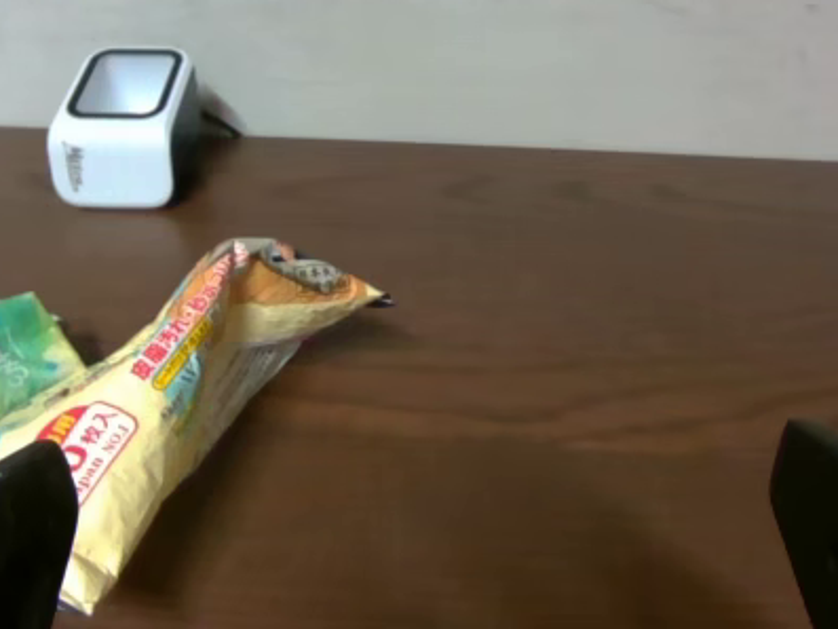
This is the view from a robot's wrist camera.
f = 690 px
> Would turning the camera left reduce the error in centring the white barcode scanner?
Yes.
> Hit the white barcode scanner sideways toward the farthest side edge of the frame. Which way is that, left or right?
Right.
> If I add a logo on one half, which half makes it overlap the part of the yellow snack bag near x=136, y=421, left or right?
Left.
